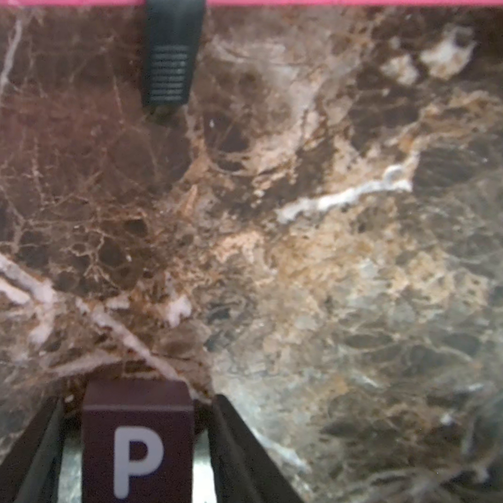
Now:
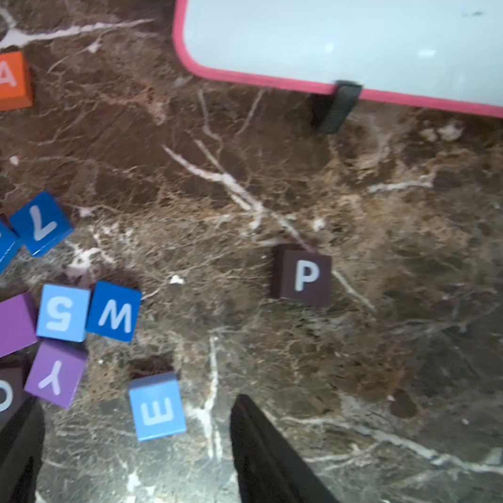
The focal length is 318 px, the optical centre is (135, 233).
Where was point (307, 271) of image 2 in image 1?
[137, 451]
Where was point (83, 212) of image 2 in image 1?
out of view
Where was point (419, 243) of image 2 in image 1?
[391, 315]
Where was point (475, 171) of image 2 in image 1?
[502, 140]
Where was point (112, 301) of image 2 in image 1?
out of view
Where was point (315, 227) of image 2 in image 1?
[173, 318]
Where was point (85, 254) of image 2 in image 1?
out of view
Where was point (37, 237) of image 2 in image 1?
out of view
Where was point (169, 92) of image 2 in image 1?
out of view
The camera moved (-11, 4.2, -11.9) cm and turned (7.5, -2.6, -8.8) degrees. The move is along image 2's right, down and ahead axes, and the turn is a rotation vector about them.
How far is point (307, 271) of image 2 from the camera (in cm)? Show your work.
Match in image 1: (137, 451)
Lens distortion: small, but non-square pixels can throw off triangulation
Depth ≈ 19.5 cm
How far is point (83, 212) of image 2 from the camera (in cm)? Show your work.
Match in image 1: out of view, so can't triangulate
Depth ≈ 21.8 cm
